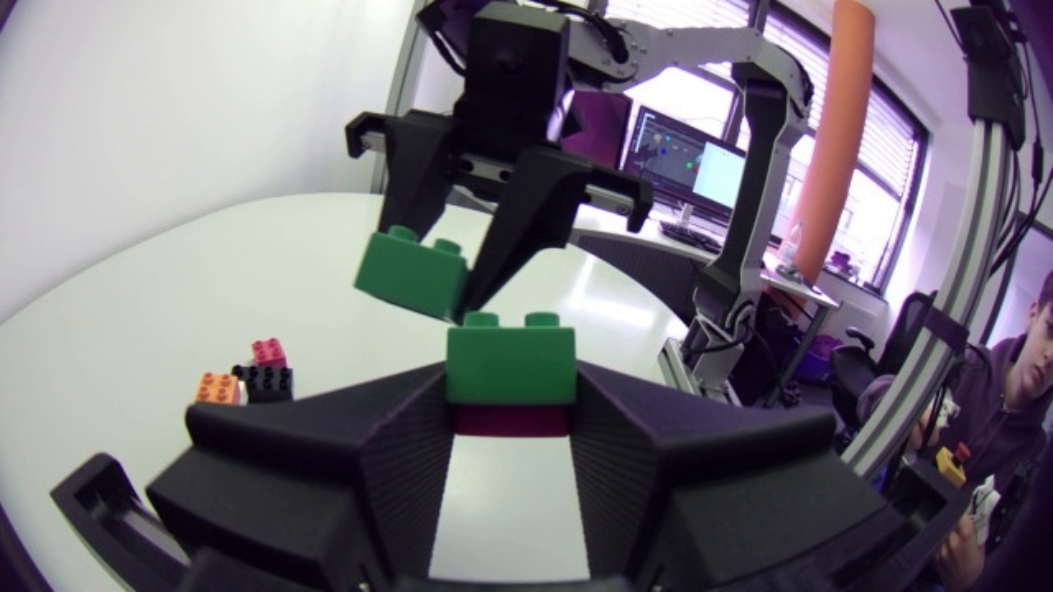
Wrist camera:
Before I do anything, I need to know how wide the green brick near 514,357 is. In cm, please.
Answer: approx. 2.0 centimeters
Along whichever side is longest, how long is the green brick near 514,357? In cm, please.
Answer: approx. 3.2 centimeters
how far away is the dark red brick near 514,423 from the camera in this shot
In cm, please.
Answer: approx. 9.4 centimeters
